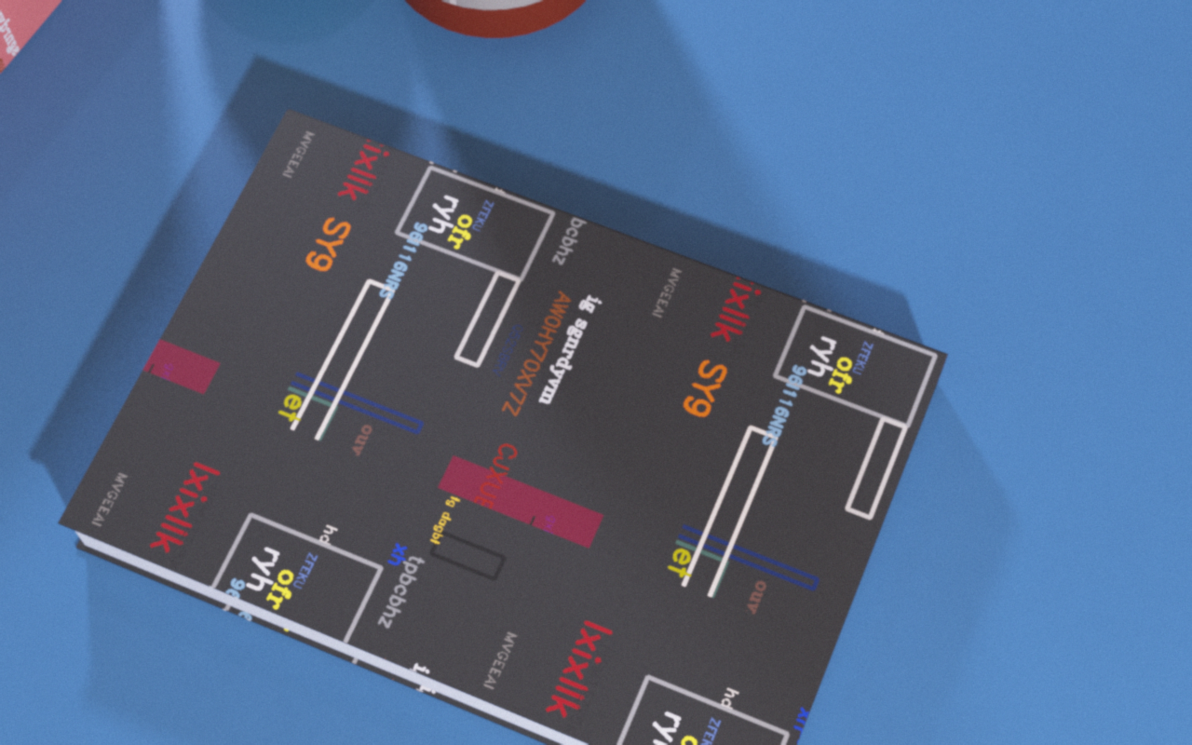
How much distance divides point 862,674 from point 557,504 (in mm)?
89

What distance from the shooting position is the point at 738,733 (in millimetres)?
502

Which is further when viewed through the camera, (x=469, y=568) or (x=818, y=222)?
(x=818, y=222)

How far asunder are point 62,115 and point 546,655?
21.9 centimetres

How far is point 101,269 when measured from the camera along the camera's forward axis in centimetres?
57.6

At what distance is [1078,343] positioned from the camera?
56.5 centimetres

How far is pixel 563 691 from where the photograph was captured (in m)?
0.51

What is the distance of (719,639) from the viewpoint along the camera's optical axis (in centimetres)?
51.2

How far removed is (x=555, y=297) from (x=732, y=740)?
0.13 metres

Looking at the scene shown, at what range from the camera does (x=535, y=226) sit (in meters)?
0.56

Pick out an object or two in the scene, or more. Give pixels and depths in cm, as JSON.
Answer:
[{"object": "book", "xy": [508, 453], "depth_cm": 53.2}]

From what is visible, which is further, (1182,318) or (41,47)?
(41,47)

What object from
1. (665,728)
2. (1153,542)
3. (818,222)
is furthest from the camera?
(818,222)

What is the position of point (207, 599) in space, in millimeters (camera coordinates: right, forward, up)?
(-101, 537, -59)

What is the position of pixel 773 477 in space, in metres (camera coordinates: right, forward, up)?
(0.045, 0.528, -0.027)

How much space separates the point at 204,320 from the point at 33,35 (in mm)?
121

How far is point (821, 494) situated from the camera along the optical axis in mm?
526

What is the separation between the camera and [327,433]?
534 mm
